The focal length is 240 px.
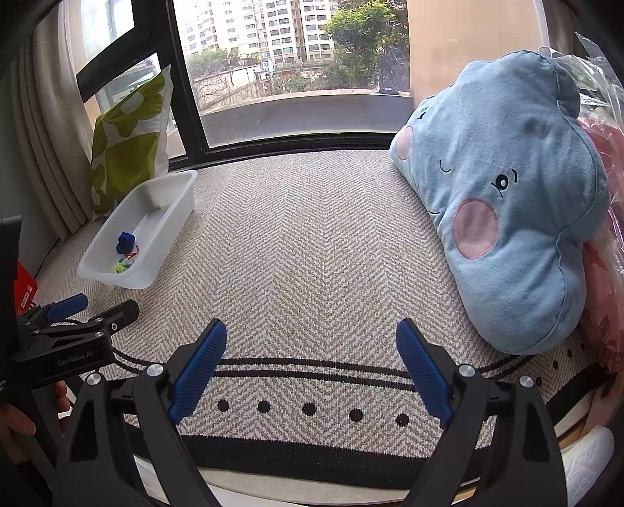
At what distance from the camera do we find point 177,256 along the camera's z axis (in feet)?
1.23

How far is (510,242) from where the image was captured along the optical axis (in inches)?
6.96

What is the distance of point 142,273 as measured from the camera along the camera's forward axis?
29.8 centimetres

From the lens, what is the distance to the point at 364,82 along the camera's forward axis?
0.50 meters

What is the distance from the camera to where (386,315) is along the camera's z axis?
267 mm

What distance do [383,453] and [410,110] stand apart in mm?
743

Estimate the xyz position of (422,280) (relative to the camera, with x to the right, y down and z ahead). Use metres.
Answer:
(0.150, 0.029, 0.291)

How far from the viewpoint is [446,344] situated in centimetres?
22.9

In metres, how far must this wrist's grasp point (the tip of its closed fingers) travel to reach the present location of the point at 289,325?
0.15

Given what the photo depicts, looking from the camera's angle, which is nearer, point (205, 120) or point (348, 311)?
point (348, 311)

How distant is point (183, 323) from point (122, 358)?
12.4 cm

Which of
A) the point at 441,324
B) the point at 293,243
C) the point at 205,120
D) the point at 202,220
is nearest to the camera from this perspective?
the point at 441,324

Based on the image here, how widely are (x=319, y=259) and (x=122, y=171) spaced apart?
0.55 m

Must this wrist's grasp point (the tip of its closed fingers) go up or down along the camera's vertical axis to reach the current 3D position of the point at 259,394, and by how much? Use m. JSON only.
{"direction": "down", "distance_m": 0.106}

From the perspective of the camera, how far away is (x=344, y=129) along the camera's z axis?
59.7cm

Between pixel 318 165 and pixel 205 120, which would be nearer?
pixel 318 165

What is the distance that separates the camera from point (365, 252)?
33.5 cm

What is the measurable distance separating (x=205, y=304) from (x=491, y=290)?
1.137 feet

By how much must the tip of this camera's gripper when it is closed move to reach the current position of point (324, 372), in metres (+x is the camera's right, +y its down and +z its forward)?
(0.015, 0.082, 0.101)

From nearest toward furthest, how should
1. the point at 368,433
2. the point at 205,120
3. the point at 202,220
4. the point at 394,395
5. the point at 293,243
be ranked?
1. the point at 368,433
2. the point at 394,395
3. the point at 293,243
4. the point at 202,220
5. the point at 205,120

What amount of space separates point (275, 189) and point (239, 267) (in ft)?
0.68

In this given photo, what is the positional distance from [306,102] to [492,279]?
603 millimetres

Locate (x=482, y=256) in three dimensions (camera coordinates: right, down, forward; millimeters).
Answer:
(188, -3, 211)

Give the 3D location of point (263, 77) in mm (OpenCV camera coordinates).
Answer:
(-124, -487, 495)

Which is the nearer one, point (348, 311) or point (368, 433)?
point (368, 433)

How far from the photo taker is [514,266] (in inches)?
6.60

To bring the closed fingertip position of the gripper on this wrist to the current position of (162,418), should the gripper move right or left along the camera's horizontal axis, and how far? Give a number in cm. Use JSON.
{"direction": "left", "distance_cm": 4.3}
